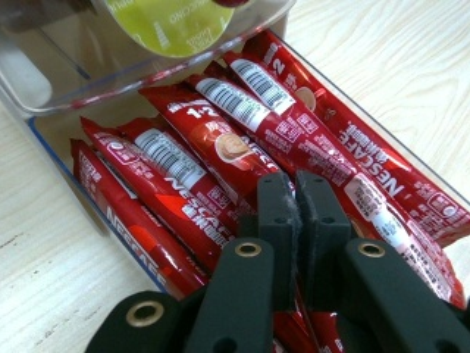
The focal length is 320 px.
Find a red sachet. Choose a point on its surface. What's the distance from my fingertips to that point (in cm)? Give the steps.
Where the fingertips would meet: at (288, 197), depth ≈ 11.4 cm
Red sachet: at (166, 261), depth ≈ 11.0 cm
Forward = object depth − fingertip depth = 11.0 − 11.4 = -0.4 cm
Right of the fingertips ≈ -4.2 cm
Down from the fingertips ≈ 2.2 cm
Total distance = √(forward² + right² + down²) = √((-0.4)² + (-4.2)² + 2.2²) = 4.8 cm
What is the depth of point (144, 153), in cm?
13.5
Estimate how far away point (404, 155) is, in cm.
15.4
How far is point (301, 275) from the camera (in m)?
0.084
